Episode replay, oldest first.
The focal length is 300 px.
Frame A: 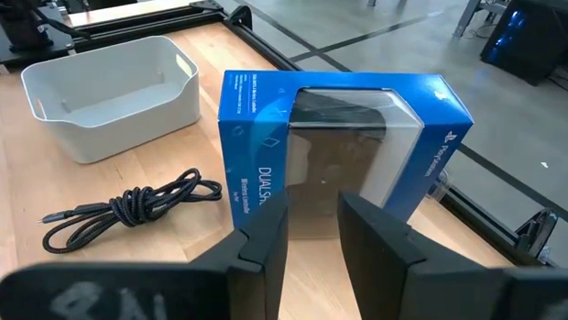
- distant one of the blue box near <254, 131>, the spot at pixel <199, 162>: spot at pixel <199, 162>
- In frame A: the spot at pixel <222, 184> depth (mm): 378
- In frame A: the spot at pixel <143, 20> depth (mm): 670
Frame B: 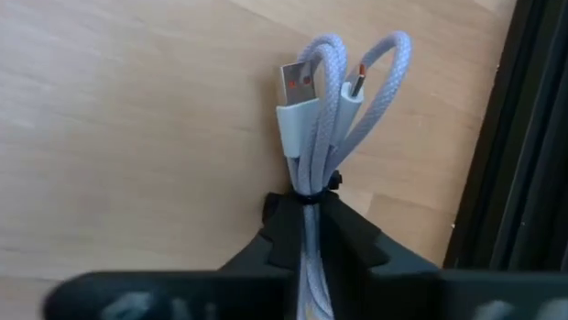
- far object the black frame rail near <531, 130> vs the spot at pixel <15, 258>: black frame rail near <531, 130>
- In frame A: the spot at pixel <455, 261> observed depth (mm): 62
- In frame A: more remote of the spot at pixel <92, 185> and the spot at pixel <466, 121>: spot at pixel <92, 185>
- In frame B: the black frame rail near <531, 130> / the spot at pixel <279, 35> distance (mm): 120
